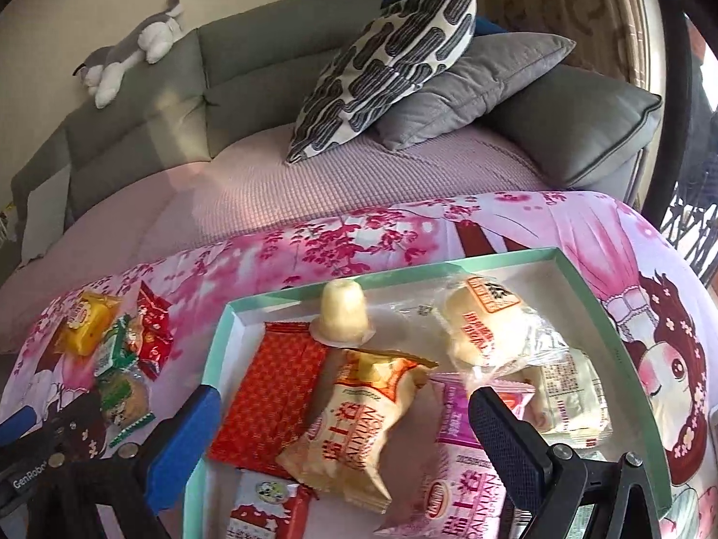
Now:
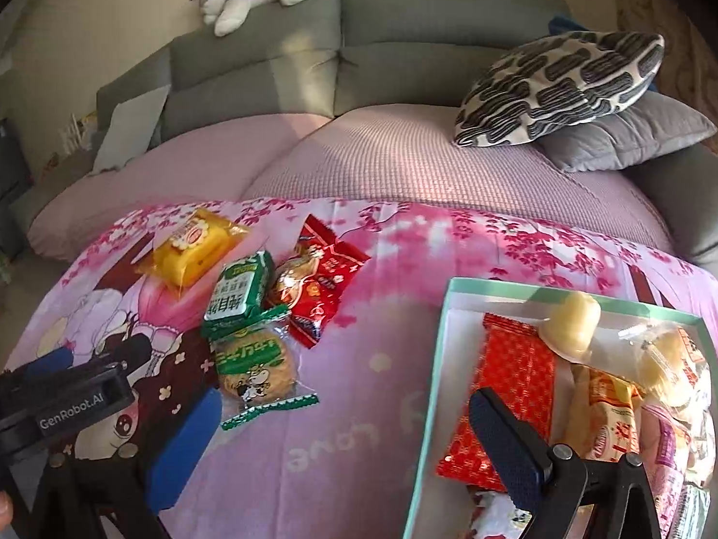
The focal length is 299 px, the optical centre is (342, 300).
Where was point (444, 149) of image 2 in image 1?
[276, 171]
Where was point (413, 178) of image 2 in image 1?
[246, 211]
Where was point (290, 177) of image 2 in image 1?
[158, 238]
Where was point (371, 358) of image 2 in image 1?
[188, 379]
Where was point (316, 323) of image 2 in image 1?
[154, 361]
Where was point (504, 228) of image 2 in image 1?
[308, 235]
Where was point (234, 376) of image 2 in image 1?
[109, 410]
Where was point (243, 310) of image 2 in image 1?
[111, 364]
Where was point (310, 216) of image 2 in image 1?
[142, 282]
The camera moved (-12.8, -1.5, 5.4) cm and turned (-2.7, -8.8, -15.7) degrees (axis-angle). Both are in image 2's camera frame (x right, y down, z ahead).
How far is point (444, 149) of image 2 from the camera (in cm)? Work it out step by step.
Match in image 1: (276, 171)
Lens distortion: too large to triangulate
Depth by eye ≈ 38.5 cm
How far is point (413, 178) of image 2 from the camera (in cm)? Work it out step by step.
Match in image 1: (246, 211)
Lens distortion: too large to triangulate
Depth by eye ≈ 36.0 cm
